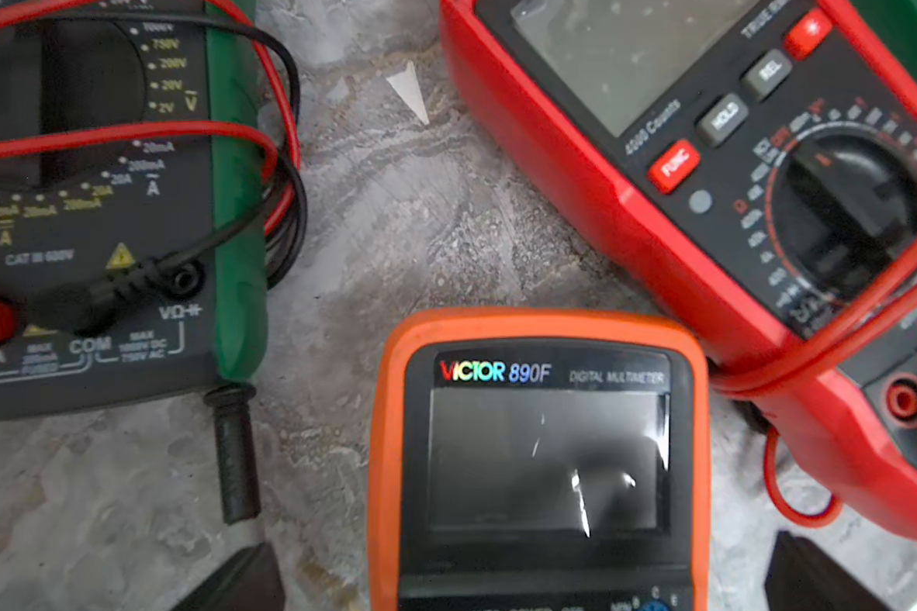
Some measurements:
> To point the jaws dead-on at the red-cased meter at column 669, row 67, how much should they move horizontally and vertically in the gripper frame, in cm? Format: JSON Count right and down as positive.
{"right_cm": 3.3, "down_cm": -7.2}
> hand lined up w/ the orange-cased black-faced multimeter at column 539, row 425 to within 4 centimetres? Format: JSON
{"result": true}
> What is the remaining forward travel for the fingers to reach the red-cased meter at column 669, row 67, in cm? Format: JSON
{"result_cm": 6.3}
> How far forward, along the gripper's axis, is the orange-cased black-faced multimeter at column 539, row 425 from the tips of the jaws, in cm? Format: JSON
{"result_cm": 1.8}
